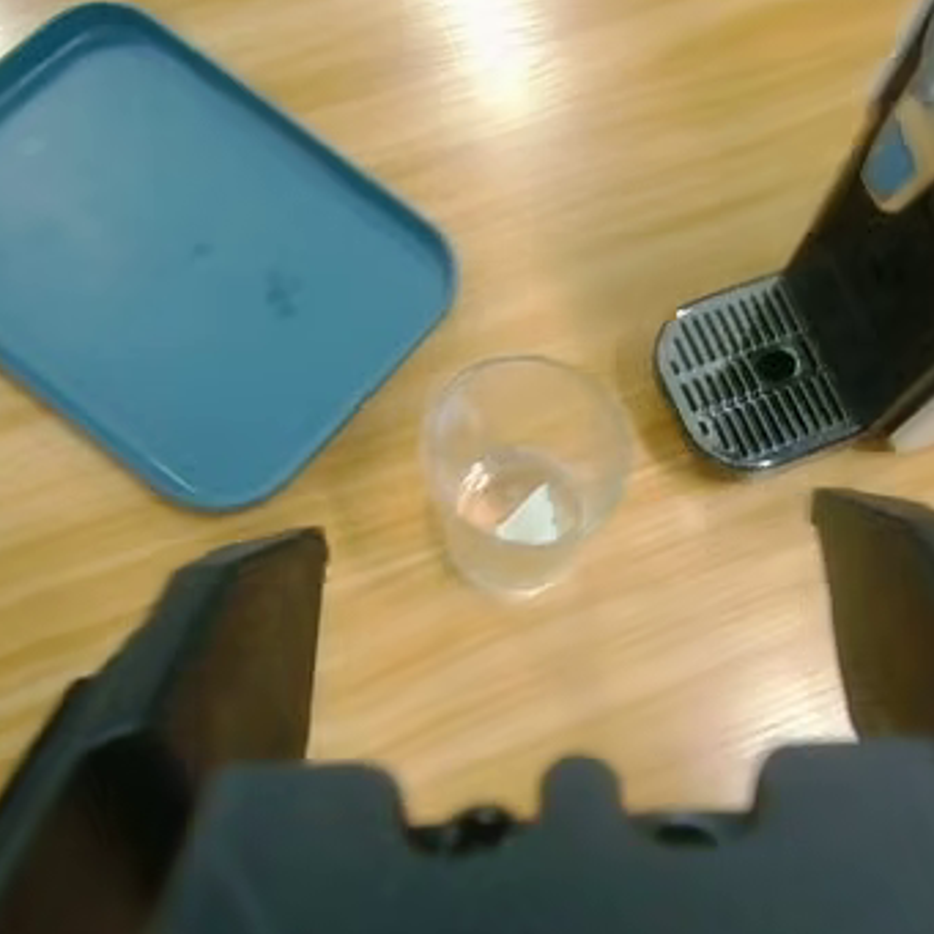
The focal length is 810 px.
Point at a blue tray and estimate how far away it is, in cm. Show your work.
Pixel: (110, 217)
Edges: (37, 393), (264, 104)
Size in pixels = √((264 − 37)² + (393 − 104)²) = 367 px
Actual size ≈ 17.3 cm
Distance = focal length × actual size ÷ size in pixels = 810 × 17.3 ÷ 367 = 38.2 cm
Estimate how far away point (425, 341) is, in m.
0.37
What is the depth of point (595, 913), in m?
0.05
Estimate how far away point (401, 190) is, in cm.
38.8
